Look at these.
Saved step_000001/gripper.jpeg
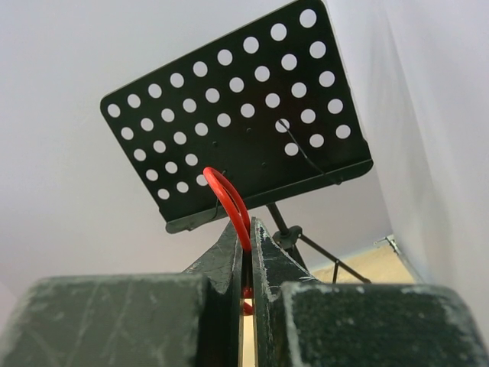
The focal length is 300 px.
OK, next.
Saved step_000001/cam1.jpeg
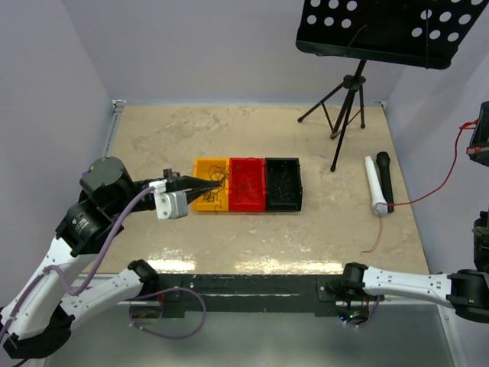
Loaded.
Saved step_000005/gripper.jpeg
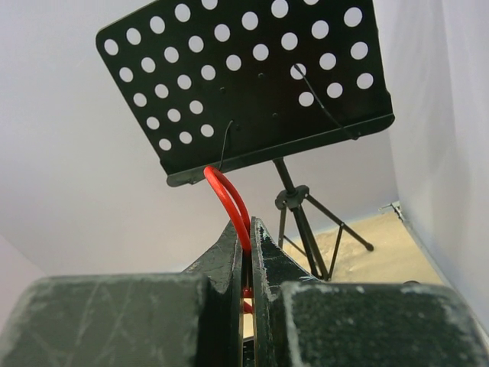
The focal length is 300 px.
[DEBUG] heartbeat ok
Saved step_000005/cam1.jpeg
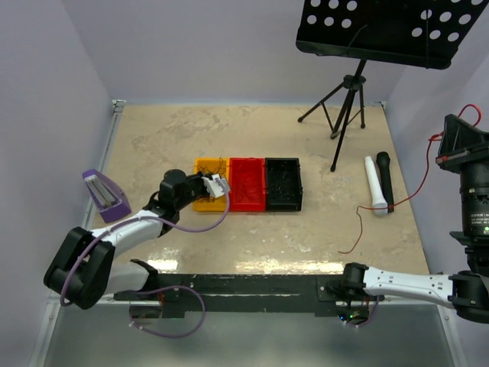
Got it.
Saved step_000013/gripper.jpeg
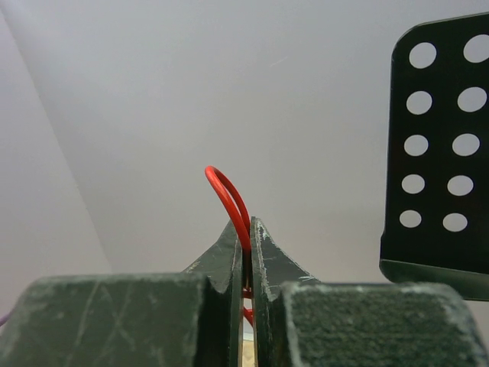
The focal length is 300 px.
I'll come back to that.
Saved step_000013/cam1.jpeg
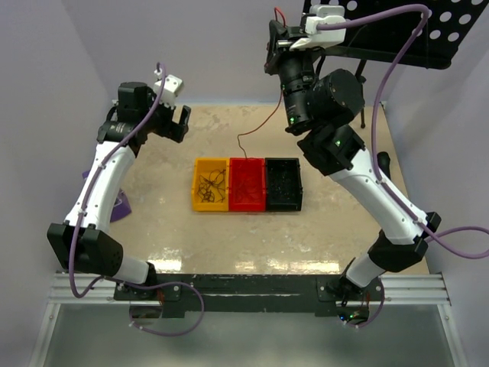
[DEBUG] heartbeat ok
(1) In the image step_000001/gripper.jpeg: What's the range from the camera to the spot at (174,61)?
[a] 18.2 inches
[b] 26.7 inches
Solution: a
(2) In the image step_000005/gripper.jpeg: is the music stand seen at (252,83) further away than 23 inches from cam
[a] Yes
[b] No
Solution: b
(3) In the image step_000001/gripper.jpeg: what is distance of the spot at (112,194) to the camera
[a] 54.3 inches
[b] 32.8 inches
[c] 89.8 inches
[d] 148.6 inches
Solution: b
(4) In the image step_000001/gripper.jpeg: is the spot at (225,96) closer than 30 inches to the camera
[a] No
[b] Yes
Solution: b
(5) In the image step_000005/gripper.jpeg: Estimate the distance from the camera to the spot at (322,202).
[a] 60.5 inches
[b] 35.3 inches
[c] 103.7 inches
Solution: b
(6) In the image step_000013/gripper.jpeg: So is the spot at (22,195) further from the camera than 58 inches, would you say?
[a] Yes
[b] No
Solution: b
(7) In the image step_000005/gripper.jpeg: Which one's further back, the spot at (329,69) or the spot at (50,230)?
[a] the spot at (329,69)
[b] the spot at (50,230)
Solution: b
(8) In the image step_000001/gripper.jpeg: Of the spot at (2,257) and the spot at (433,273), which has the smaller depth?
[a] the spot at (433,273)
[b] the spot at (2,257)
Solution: a
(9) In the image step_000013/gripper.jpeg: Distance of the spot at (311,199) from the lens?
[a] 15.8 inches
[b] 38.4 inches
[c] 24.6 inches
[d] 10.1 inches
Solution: c
